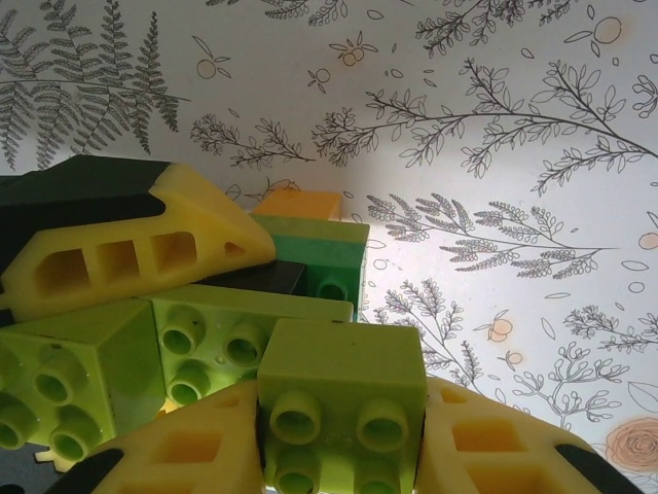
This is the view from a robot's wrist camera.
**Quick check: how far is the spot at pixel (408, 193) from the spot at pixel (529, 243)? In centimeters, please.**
6.0

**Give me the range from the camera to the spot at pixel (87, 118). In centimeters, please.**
19.3

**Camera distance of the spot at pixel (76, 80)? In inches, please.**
7.4

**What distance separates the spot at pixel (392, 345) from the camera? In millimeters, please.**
82

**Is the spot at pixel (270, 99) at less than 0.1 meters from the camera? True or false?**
false

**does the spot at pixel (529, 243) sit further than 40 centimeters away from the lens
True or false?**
false

